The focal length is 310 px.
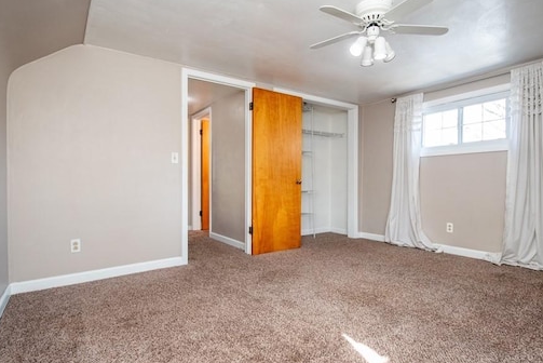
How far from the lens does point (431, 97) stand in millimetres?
4262

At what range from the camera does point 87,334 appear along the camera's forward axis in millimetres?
1971

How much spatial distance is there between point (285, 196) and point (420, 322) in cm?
244

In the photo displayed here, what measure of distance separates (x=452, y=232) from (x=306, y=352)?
3.17 m

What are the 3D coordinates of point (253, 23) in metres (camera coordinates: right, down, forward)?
(-0.15, -1.28, 2.48)

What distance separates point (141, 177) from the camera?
3.26m

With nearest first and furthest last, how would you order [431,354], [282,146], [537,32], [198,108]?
[431,354]
[537,32]
[282,146]
[198,108]

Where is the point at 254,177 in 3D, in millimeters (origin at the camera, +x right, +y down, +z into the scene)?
(-217, -53, 4008)

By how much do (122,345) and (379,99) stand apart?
4.56 m

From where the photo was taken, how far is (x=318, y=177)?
18.2ft

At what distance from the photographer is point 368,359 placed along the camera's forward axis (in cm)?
167

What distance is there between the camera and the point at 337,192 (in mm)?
5657

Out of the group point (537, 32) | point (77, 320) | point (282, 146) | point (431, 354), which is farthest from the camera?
point (282, 146)

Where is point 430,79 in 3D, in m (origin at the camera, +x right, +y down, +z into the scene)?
(2.02, -1.30, 3.86)

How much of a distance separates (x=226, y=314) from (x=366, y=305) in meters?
1.06

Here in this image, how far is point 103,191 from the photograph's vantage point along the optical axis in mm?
3051

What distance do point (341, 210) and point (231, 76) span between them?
3109 mm

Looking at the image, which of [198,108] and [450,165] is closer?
[450,165]

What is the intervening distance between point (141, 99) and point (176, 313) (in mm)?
2147

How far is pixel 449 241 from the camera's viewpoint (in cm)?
405

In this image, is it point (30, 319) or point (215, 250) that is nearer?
point (30, 319)

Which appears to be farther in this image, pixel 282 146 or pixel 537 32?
pixel 282 146

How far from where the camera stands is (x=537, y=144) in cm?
320
